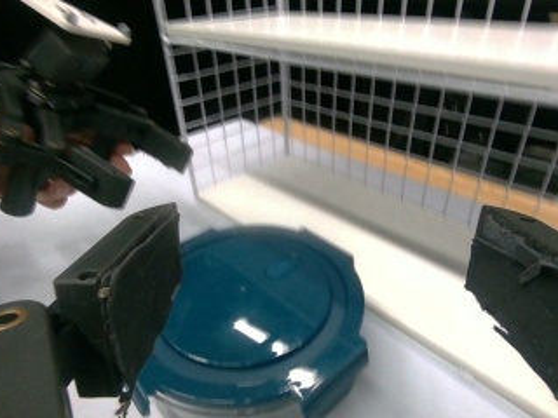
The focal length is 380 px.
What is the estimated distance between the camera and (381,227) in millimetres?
379

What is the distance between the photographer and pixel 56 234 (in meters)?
0.427

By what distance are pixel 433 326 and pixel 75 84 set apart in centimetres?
31.8

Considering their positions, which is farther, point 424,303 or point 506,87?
point 424,303

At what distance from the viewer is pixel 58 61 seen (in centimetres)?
25.5

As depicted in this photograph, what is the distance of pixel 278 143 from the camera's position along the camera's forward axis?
2.013ft

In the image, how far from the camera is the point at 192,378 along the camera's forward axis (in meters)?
0.186

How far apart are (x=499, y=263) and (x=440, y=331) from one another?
20.8cm

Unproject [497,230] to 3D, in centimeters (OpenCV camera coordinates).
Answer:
(5.0, 0.5, 8.6)

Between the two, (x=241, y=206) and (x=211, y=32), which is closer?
(x=211, y=32)

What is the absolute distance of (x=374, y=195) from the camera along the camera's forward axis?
433 millimetres

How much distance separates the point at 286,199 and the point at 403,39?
0.738 feet

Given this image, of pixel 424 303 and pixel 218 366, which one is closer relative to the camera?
pixel 218 366

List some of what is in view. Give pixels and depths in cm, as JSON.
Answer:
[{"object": "lid", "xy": [258, 305], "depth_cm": 22.4}]

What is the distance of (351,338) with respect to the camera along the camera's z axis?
203 mm

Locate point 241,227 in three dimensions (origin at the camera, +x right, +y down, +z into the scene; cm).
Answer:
(-2.9, 1.4, 29.3)

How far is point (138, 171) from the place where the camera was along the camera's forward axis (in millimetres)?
553

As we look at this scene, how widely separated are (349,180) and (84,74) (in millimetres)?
305
